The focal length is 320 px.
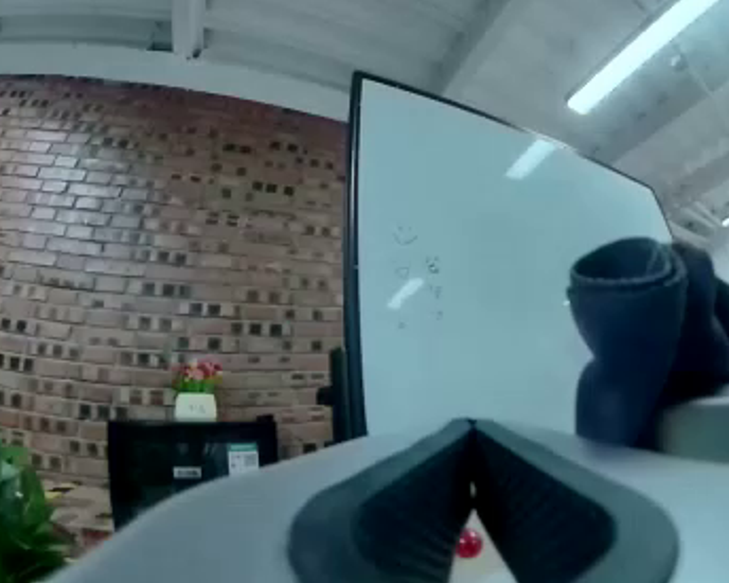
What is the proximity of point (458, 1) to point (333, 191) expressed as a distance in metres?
1.111

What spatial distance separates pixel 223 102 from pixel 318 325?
106.4 cm

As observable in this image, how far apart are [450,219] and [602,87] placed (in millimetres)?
1454

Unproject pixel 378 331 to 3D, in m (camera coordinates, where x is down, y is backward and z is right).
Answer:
(0.052, -0.420, 0.017)

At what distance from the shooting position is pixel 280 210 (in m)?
1.267

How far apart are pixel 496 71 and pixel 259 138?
1.323 meters

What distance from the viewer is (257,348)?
1.107 meters

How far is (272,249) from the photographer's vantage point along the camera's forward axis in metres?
1.216

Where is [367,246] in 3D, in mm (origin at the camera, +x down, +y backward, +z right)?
(-62, -453, 3)

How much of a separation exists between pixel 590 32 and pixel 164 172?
213.5 centimetres

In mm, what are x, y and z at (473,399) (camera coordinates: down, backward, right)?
(156, -424, 148)

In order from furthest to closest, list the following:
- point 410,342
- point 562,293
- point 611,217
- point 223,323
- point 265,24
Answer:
1. point 265,24
2. point 223,323
3. point 611,217
4. point 562,293
5. point 410,342

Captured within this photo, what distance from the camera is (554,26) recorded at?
1.138m

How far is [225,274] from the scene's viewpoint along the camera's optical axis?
3.740 ft

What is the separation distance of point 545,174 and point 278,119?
47.94 inches

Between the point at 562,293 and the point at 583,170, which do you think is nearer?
the point at 562,293

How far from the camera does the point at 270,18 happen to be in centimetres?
130.0

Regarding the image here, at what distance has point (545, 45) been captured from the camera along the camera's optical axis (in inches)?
49.29

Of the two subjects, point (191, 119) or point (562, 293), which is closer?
point (562, 293)

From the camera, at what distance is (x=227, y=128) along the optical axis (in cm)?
128.7

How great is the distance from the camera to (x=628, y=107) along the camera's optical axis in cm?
152.4

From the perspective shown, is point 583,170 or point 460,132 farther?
point 583,170

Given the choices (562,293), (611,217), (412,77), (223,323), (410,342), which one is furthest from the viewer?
(412,77)
